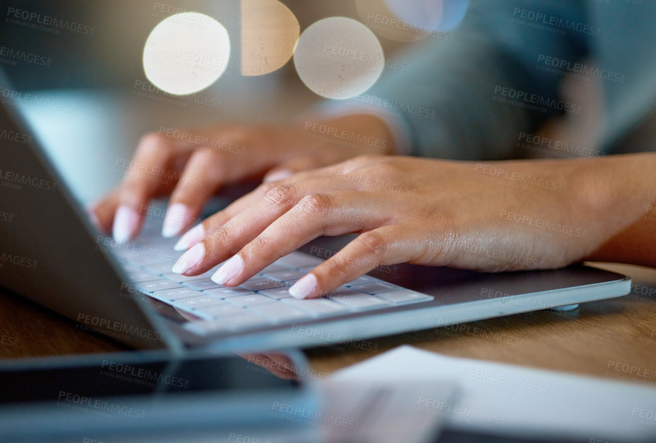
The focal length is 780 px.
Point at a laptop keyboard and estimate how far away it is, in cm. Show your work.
Pixel: (260, 296)
Endpoints: (134, 286), (431, 299)
Span in pixels = √((431 - 134)² + (299 - 286)²) = 297 px
True span ≈ 15.0 cm
Distance = focal length × true span / span in pixels = 780 × 15.0 / 297 = 39.4 cm
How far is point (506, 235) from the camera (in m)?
0.46
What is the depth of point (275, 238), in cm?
44.2
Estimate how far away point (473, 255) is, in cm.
45.4
